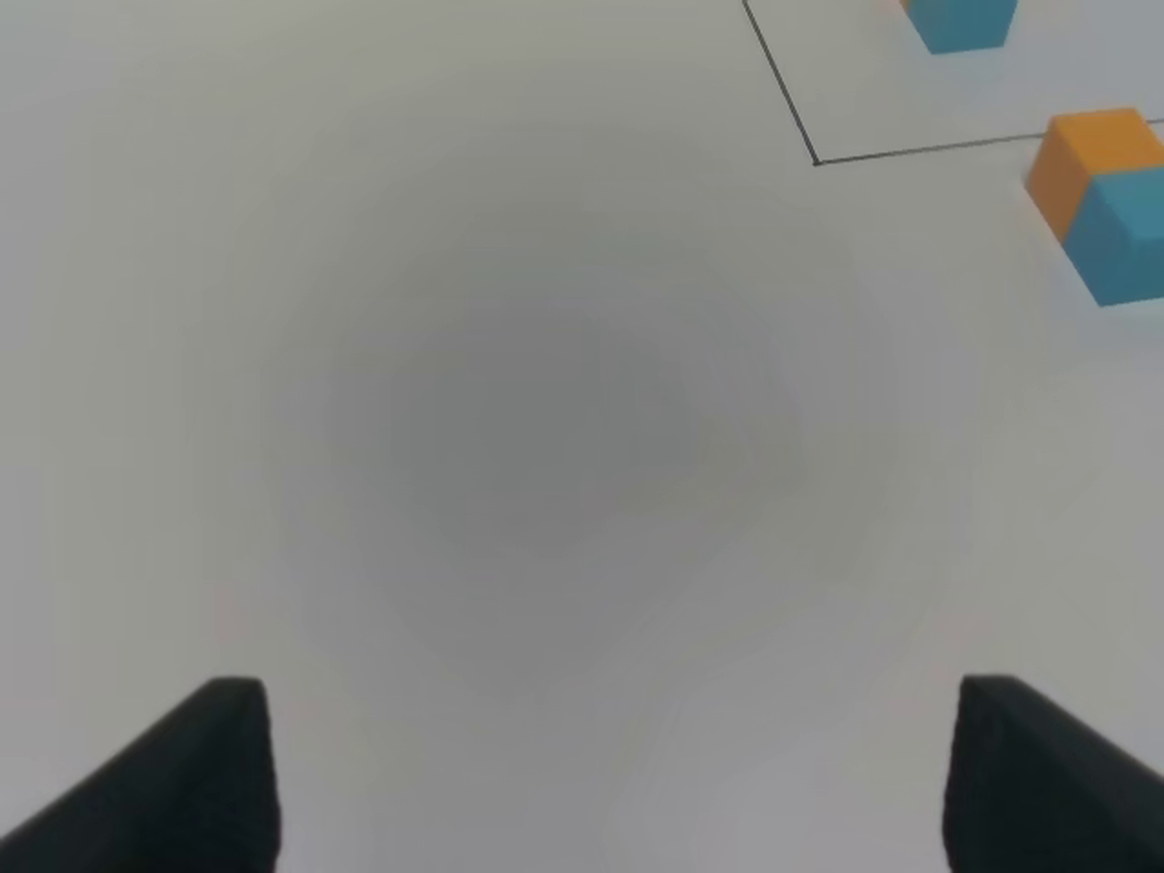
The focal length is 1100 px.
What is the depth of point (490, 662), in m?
0.370
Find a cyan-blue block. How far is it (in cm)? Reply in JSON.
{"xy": [1113, 244], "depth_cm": 44.8}
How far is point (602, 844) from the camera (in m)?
0.334
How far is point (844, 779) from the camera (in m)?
0.344
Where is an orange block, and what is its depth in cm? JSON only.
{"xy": [1113, 140], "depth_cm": 46.7}
